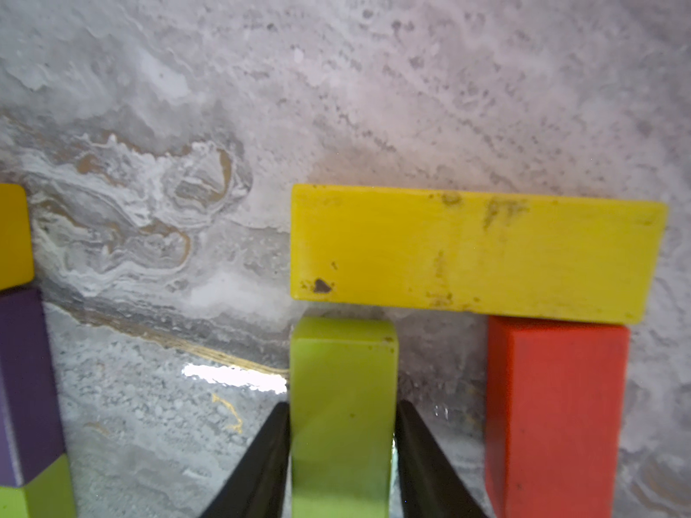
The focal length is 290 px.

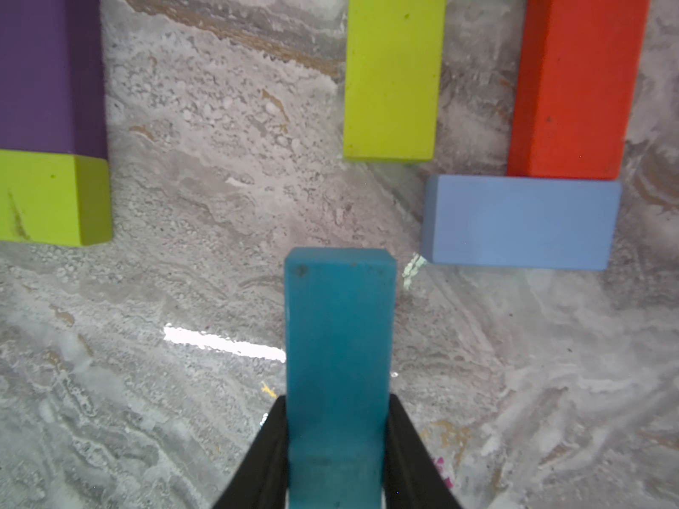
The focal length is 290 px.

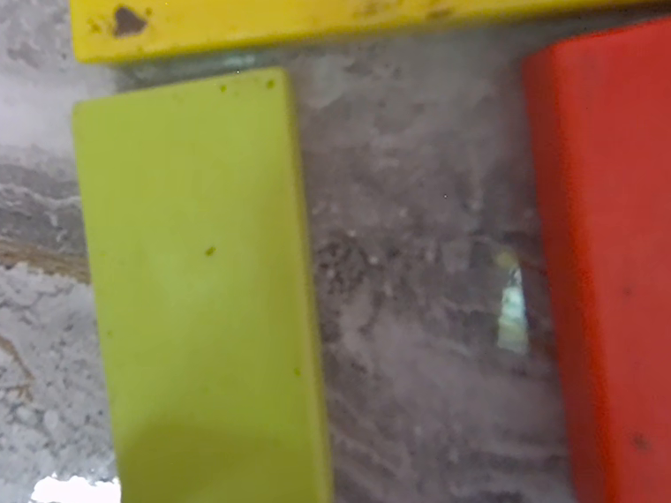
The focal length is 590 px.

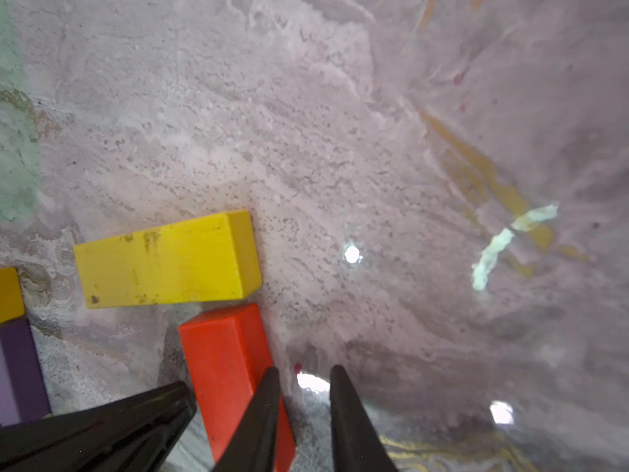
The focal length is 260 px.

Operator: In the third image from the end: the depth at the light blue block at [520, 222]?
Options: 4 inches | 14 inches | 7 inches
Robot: 4 inches
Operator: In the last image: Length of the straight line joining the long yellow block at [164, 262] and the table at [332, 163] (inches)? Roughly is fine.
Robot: 3 inches
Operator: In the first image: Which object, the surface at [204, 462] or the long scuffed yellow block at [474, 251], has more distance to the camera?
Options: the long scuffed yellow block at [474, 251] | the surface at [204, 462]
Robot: the surface at [204, 462]
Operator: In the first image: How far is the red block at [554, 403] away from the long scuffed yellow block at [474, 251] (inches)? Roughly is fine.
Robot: 2 inches
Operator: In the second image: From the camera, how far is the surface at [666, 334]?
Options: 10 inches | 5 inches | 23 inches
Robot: 5 inches
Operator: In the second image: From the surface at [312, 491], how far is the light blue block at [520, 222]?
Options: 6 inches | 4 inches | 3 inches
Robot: 4 inches
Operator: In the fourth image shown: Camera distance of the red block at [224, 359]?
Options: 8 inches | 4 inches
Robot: 4 inches
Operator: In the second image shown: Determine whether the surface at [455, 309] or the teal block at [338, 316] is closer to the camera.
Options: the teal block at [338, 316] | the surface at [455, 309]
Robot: the teal block at [338, 316]
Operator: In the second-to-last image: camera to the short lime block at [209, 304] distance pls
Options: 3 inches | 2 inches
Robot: 3 inches
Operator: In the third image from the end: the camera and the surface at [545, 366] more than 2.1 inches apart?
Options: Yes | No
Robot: Yes
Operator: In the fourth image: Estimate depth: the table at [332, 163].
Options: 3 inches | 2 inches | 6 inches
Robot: 3 inches
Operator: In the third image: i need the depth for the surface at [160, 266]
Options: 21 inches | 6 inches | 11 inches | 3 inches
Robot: 3 inches
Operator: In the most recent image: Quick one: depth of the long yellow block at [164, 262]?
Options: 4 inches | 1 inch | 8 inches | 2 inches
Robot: 4 inches
